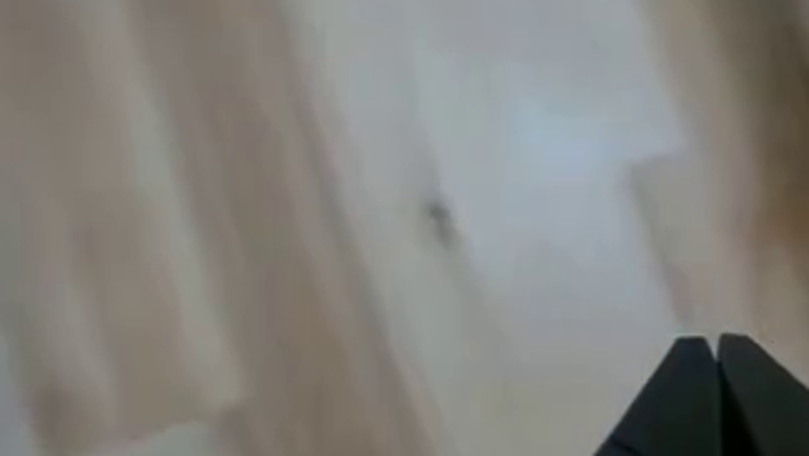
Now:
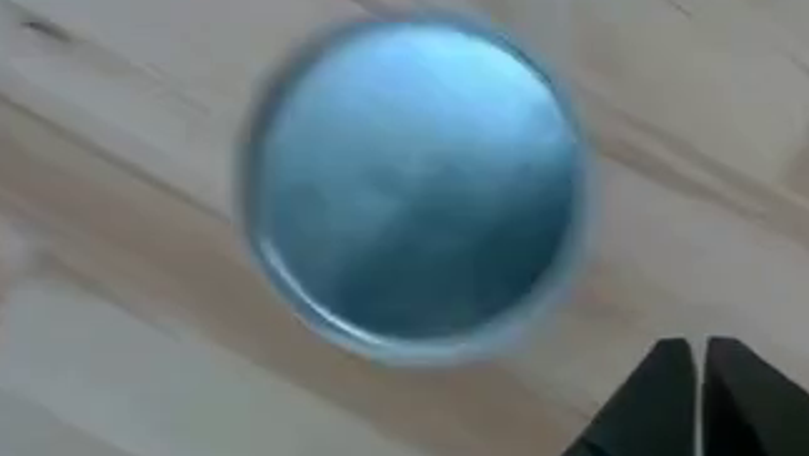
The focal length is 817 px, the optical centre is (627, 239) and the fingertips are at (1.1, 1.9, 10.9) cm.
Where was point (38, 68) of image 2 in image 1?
[406, 255]
